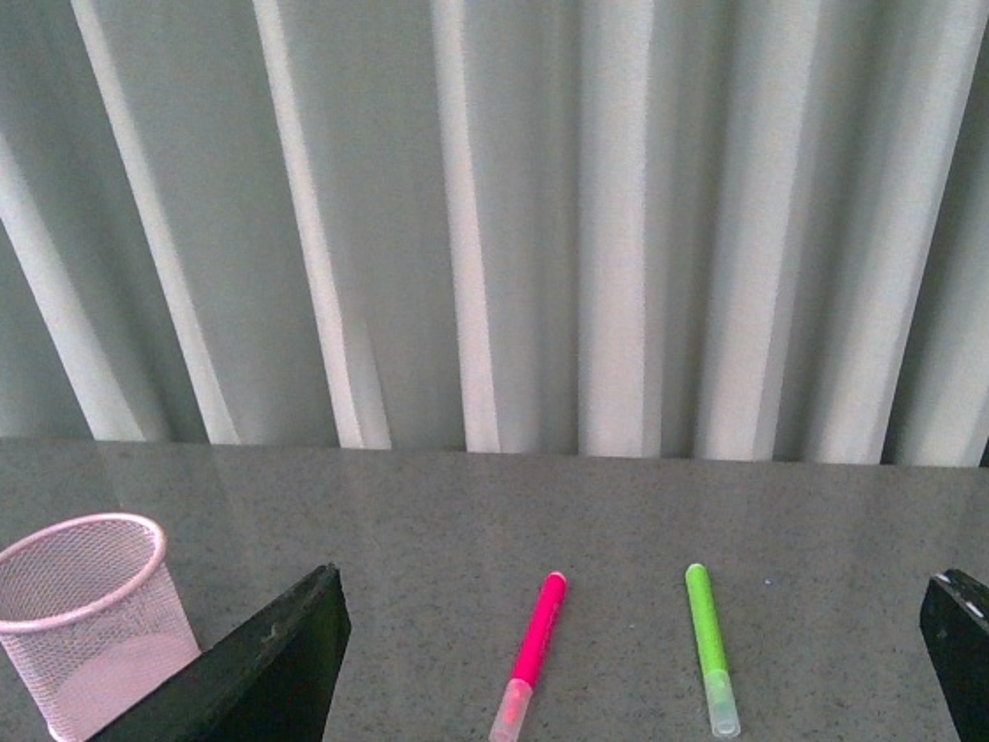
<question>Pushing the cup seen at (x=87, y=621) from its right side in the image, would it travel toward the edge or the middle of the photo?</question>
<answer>The edge.</answer>
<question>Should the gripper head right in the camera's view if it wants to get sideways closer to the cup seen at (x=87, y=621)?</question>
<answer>No.</answer>
